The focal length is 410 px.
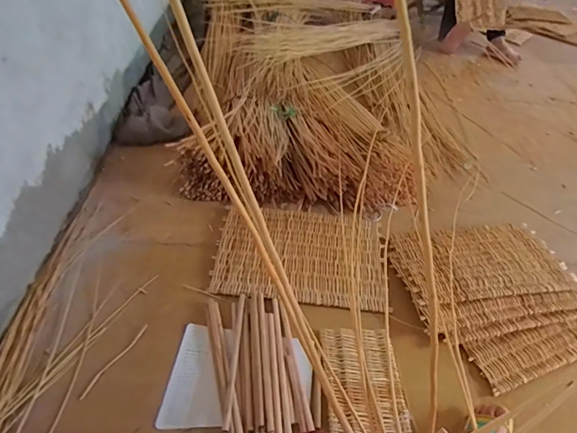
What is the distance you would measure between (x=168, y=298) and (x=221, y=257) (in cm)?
19.9

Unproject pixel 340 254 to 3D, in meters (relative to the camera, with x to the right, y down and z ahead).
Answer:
(0.165, 0.120, 1.275)

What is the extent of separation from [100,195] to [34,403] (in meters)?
0.701

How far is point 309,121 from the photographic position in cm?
157.2

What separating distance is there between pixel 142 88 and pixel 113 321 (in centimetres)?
113.3

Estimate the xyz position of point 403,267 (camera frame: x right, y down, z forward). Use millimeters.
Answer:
(355, 159, 1238)

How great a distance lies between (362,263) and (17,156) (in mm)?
975

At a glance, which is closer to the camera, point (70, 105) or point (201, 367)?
point (201, 367)

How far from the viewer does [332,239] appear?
1.314 meters

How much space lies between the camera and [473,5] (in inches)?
92.38

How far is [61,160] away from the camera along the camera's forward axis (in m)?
1.213

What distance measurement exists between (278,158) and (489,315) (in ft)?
2.591

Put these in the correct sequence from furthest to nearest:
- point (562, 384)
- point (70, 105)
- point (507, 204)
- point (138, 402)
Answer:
point (507, 204) > point (70, 105) > point (562, 384) > point (138, 402)

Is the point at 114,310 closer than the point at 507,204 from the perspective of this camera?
Yes

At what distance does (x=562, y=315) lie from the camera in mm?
1129

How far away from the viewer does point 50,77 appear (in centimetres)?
115.6

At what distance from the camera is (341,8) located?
248.2cm

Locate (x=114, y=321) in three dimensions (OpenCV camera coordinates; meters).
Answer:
(-0.454, 0.274, 1.053)

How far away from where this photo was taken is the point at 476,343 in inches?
42.36

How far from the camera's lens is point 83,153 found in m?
1.353

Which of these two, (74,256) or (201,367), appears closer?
(201,367)

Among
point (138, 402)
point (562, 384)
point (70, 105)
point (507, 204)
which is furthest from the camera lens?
point (507, 204)

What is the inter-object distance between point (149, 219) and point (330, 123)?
75.1 centimetres
